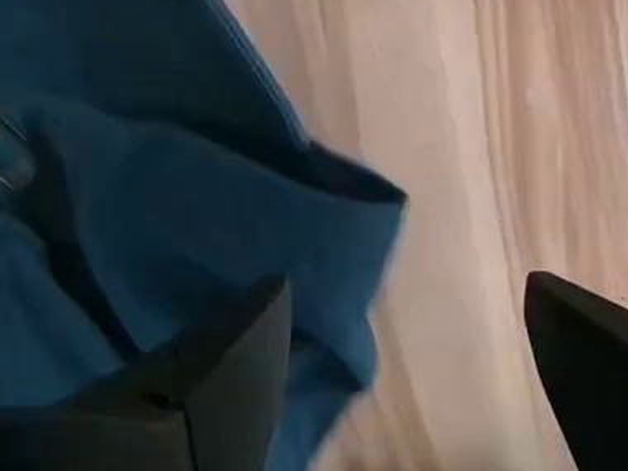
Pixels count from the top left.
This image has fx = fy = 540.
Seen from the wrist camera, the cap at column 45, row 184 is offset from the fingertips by 12 cm to the left.
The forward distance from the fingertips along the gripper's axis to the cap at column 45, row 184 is 7 cm.
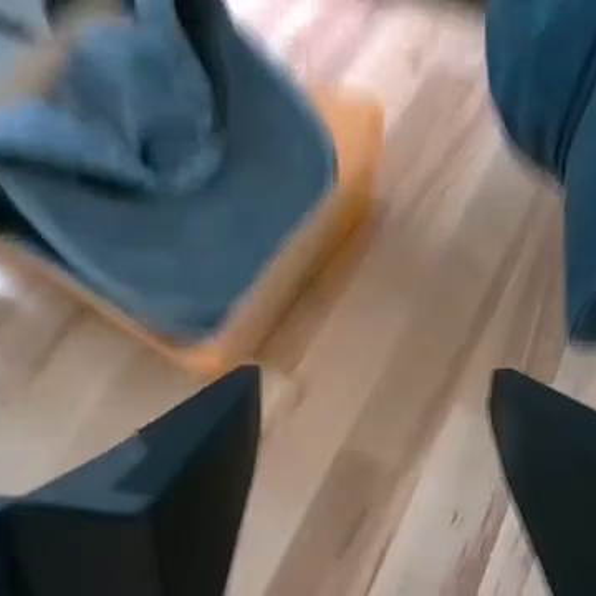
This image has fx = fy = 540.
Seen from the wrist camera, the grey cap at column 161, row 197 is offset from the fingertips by 12 cm to the left.
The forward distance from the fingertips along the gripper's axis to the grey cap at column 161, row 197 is 23 cm.
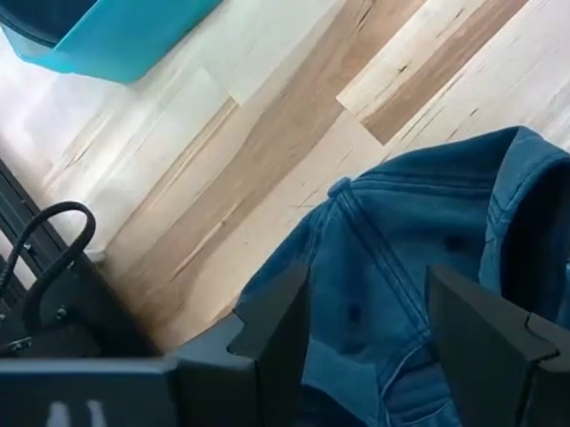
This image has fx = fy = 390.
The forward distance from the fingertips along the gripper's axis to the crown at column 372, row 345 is 9 cm.
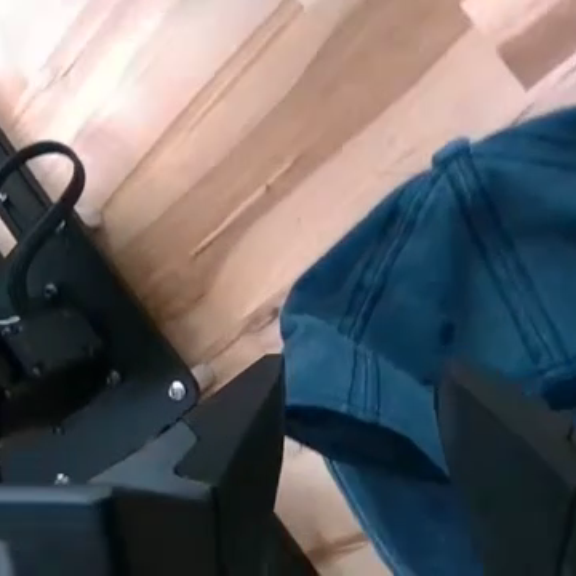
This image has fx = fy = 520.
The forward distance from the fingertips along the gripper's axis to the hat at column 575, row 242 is 10 cm.
